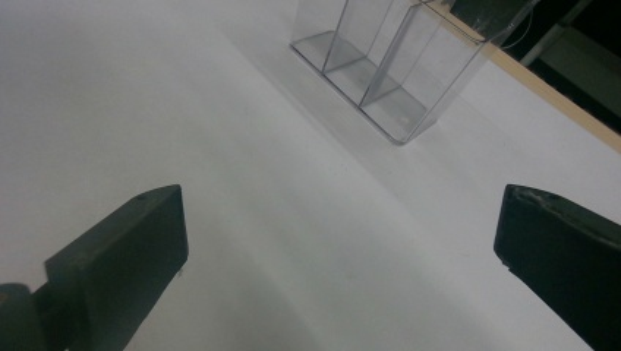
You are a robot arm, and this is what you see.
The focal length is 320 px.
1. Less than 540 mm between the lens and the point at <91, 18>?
Yes.
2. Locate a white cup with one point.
No white cup in this image.
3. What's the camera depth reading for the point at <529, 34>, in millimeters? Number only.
1529
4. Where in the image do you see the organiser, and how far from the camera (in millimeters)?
<387, 66>, 205 mm
